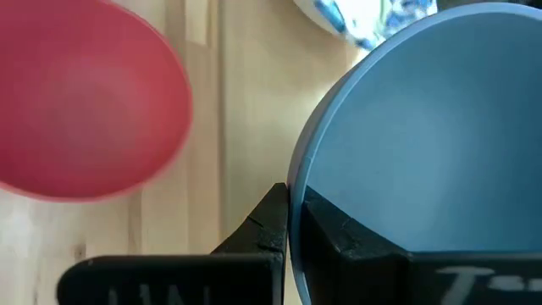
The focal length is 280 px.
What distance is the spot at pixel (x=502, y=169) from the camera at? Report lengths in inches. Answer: 5.3 inches
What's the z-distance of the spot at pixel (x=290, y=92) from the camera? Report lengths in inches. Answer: 7.1 inches
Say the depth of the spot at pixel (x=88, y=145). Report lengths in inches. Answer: 9.3 inches
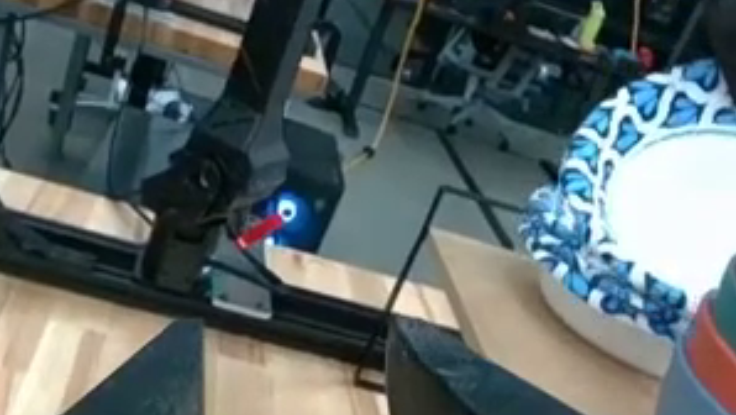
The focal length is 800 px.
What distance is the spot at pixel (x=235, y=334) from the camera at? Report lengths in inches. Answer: 25.7 inches
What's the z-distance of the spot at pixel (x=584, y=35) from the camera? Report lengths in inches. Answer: 175.6 inches
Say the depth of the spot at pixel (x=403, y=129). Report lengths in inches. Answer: 191.4 inches
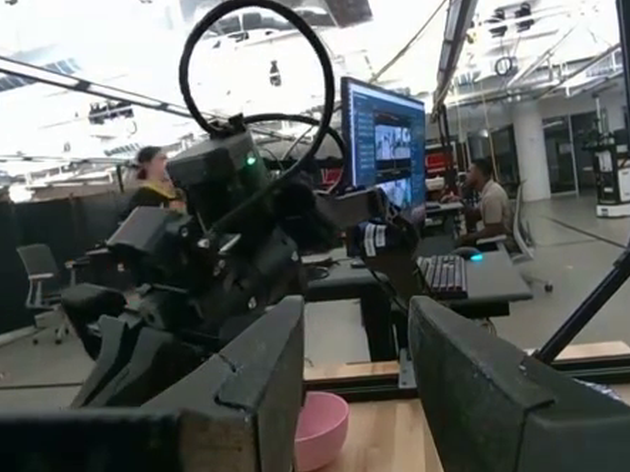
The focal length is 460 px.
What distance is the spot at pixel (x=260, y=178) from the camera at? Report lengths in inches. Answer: 13.5 inches
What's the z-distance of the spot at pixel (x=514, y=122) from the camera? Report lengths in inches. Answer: 206.1 inches
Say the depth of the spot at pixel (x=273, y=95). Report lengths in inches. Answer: 202.6 inches
